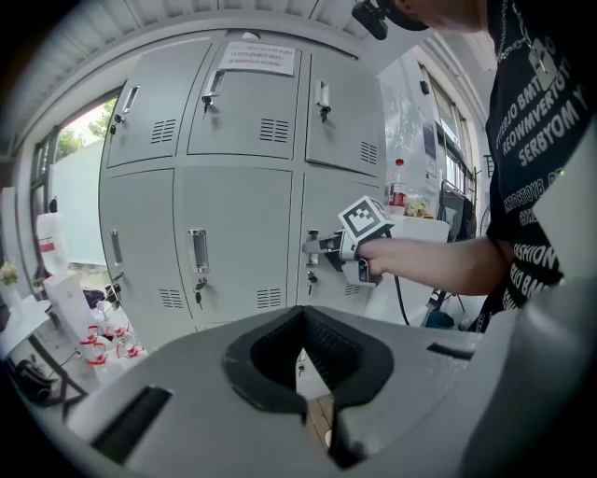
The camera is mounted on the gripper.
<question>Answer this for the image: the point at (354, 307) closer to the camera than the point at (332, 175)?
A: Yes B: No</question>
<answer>B</answer>
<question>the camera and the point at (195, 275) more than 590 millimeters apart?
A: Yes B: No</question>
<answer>B</answer>
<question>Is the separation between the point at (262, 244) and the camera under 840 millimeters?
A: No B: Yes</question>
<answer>B</answer>
